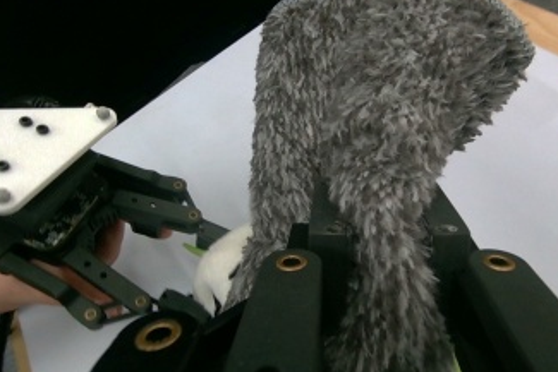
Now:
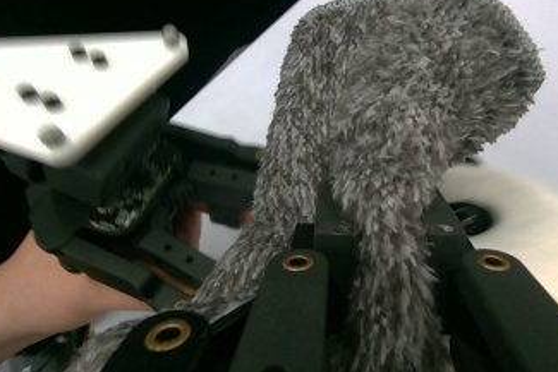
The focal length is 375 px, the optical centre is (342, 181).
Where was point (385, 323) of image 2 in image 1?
moved
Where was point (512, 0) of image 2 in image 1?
hidden
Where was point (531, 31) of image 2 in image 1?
hidden
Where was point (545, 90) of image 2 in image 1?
hidden
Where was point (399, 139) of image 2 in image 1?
moved
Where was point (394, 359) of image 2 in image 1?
moved
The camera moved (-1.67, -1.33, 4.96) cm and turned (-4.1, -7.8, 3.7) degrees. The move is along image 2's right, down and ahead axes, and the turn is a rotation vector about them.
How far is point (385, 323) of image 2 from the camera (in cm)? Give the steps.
Same point in image 1: it moved, so can't triangulate
Estimated depth ≈ 7.3 cm
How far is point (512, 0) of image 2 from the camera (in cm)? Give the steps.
Same point in image 1: hidden, so can't triangulate
Estimated depth ≈ 29.4 cm
